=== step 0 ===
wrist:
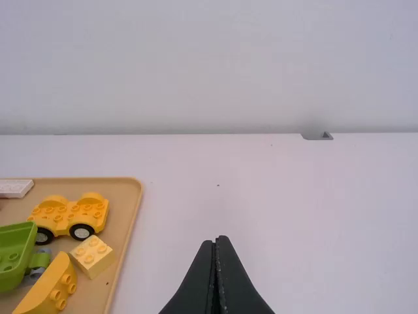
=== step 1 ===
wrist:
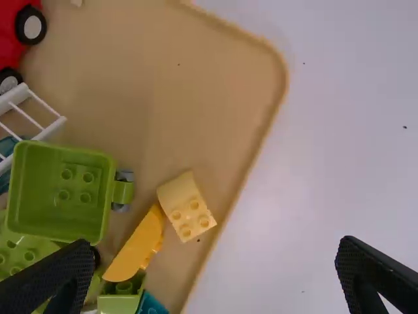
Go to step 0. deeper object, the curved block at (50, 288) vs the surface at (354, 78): surface at (354, 78)
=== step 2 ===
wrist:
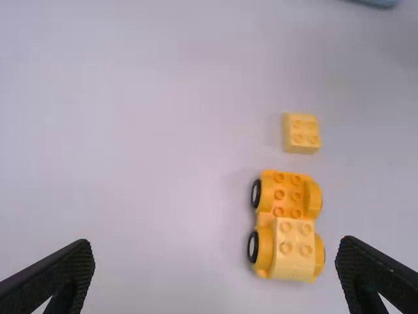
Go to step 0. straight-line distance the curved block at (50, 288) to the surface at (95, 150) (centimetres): 31
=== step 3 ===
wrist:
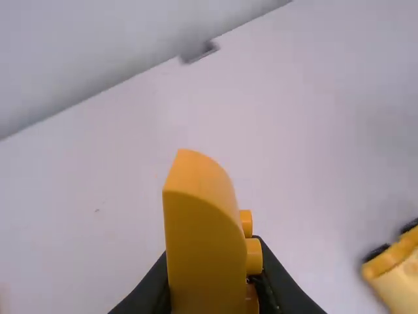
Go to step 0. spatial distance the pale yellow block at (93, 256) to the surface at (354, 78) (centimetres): 58
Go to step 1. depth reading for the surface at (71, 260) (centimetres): 8
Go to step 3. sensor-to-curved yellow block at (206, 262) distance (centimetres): 7
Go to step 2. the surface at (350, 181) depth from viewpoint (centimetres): 27
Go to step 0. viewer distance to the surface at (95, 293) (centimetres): 26
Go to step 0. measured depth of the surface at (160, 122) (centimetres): 58
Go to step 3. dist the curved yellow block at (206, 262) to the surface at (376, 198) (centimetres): 26
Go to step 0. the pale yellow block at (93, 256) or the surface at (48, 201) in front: pale yellow block at (93, 256)
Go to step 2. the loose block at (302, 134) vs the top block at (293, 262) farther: loose block
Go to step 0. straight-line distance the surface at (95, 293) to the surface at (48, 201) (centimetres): 15
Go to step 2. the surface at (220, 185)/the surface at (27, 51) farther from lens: surface at (27, 51)
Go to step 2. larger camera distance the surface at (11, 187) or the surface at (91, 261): surface at (11, 187)
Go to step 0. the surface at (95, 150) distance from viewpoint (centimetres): 50
